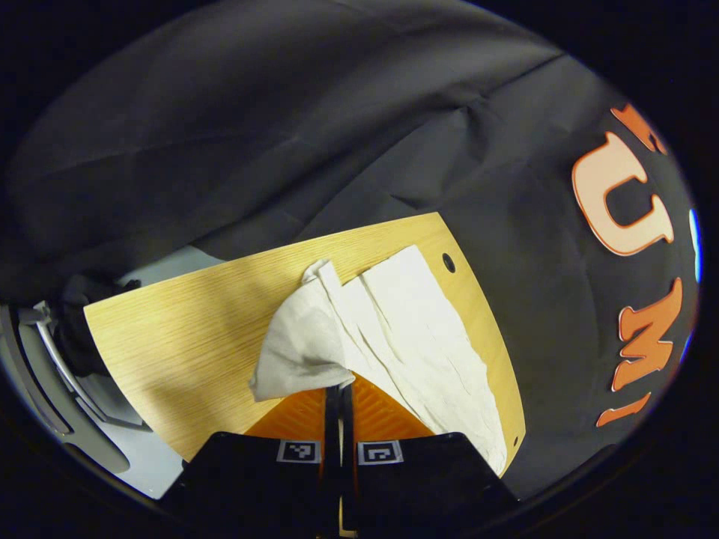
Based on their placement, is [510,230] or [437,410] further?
[510,230]

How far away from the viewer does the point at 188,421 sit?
4.57 inches

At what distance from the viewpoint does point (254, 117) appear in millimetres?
304

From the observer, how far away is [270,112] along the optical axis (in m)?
0.31

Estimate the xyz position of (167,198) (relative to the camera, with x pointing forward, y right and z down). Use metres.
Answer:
(0.364, -0.399, -0.176)

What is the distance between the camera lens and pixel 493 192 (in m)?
0.48

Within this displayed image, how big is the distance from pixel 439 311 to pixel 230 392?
352mm

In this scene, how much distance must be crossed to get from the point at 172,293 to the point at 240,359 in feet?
0.29

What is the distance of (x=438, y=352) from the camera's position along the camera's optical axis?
1.146ft

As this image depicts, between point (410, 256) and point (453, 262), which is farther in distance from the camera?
point (453, 262)

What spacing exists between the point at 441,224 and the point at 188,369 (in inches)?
24.98

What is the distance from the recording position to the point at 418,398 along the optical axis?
27.8 cm

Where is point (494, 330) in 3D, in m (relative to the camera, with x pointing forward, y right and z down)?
(0.584, 0.387, 0.192)

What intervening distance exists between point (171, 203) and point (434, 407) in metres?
0.66

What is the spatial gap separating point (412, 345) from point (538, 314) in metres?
0.45

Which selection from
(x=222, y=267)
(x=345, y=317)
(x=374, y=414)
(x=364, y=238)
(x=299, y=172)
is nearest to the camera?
(x=374, y=414)

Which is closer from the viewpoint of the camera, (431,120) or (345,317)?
(345,317)

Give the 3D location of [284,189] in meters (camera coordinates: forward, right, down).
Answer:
(0.510, -0.172, -0.213)

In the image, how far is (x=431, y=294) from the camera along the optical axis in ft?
1.33

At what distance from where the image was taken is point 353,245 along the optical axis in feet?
1.13

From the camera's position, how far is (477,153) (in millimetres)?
432

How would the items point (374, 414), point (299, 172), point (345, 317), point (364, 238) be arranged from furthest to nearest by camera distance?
point (299, 172) > point (364, 238) > point (345, 317) > point (374, 414)

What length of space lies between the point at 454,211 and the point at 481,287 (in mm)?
246
